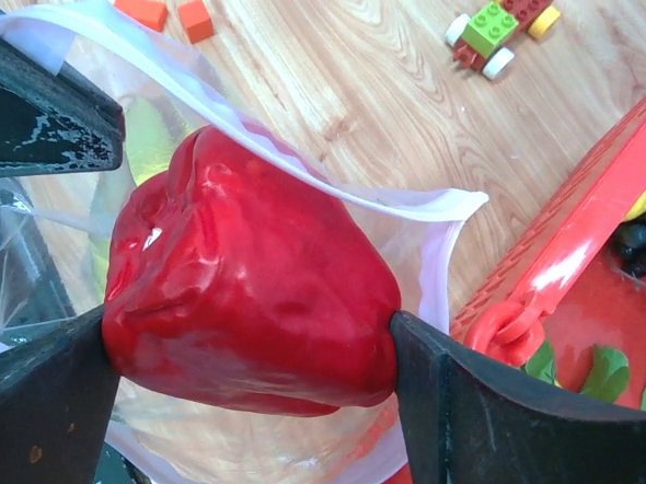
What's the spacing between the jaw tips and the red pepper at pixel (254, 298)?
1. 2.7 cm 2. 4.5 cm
2. 4.5 cm

